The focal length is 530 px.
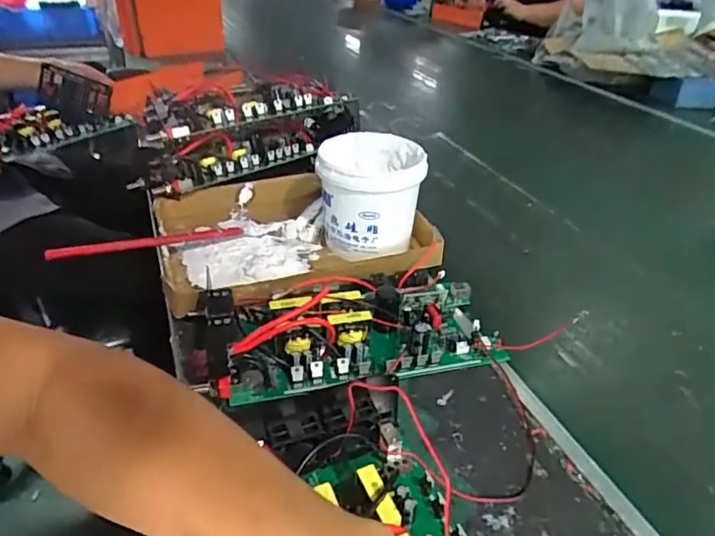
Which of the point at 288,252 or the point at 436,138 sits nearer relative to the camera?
the point at 288,252

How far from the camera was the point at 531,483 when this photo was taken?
39.4cm

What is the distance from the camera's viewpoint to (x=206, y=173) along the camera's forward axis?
71.8 cm

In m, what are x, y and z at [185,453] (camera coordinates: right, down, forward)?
(-0.092, 0.100, 0.284)

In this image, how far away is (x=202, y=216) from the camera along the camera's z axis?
71.1cm

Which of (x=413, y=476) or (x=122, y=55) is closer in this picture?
(x=413, y=476)

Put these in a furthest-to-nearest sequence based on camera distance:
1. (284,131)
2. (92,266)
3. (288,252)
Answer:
1. (92,266)
2. (284,131)
3. (288,252)

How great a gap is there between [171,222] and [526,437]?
0.510 m

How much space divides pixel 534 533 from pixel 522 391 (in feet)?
0.441

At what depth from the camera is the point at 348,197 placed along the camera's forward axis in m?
0.580

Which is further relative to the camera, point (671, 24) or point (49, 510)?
point (671, 24)

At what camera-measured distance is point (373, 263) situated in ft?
1.903

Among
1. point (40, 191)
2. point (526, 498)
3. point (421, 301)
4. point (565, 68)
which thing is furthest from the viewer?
point (565, 68)

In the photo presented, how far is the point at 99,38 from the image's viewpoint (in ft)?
4.922

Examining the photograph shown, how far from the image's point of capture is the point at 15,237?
917mm

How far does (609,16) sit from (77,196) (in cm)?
139.5

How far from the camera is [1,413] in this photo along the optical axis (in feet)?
0.901

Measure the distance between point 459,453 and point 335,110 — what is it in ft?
1.727

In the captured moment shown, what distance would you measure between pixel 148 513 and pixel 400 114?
3.321 ft

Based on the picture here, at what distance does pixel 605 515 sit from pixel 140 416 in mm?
323

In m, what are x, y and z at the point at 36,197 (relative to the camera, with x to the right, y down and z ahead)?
(-0.594, -0.130, 0.979)

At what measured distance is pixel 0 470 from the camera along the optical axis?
1.160m

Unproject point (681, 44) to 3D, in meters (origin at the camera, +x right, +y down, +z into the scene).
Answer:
(0.925, -0.639, 1.512)
